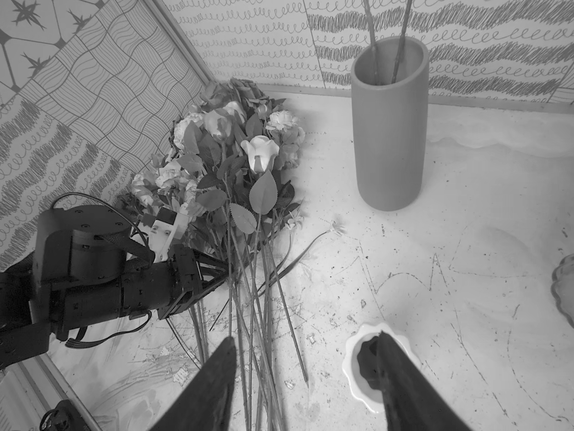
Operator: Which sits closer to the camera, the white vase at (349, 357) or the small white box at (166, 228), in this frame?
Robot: the white vase
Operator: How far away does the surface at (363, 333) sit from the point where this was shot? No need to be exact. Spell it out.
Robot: seventeen centimetres
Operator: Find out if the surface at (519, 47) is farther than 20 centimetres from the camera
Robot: yes
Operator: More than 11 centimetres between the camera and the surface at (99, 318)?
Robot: yes
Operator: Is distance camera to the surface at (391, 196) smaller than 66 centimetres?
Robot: yes
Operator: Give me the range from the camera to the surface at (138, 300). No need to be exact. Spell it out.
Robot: thirty centimetres
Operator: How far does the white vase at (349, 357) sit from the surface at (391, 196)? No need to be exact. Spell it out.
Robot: twenty-three centimetres
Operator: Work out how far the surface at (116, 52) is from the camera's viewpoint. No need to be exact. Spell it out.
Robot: fifty-seven centimetres
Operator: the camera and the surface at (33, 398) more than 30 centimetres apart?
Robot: yes
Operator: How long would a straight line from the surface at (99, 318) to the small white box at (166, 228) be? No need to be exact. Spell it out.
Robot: thirteen centimetres
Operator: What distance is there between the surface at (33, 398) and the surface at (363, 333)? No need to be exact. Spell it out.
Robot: sixty-seven centimetres
